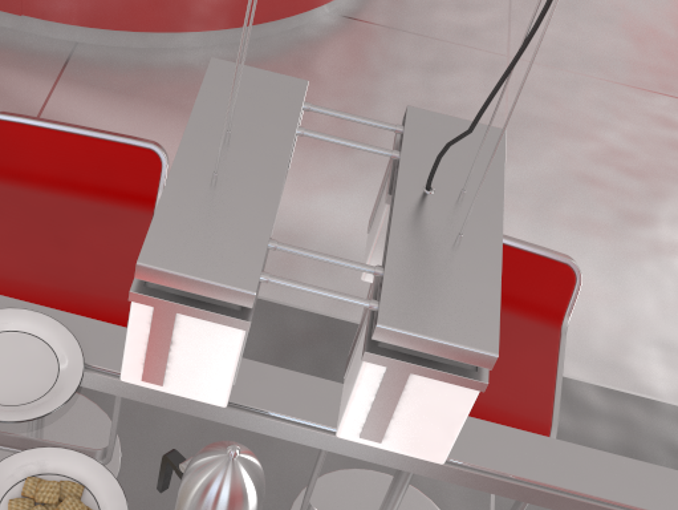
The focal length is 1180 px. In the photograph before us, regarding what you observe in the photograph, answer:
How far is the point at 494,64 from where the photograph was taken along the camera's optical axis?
4381 mm

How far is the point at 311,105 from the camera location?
1.15 meters

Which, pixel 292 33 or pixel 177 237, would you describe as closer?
pixel 177 237

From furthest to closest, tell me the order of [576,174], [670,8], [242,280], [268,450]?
[670,8] → [576,174] → [268,450] → [242,280]

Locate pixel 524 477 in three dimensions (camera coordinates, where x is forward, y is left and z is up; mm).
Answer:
(1815, -275, -332)

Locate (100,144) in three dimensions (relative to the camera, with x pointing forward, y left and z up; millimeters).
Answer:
(2364, 487, 226)

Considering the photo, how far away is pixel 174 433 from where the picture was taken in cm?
172

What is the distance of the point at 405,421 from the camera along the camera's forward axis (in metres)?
1.03

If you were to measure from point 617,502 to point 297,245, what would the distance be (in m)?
1.80

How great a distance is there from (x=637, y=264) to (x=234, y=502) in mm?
2609

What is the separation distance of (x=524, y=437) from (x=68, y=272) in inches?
36.1

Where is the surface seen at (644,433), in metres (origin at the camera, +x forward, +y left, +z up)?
(3.29, -0.81, -0.48)

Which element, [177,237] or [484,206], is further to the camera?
[484,206]

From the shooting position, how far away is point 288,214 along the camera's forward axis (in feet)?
11.7

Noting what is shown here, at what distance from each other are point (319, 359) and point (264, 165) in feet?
7.14

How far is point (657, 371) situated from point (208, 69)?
2.59 metres

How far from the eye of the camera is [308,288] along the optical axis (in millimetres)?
977

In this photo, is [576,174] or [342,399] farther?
[576,174]

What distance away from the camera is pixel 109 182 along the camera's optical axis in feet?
7.83

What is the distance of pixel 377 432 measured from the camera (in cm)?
105

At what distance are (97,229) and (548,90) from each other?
2415mm

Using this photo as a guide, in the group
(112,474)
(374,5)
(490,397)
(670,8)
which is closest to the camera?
(112,474)

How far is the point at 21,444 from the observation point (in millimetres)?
1648
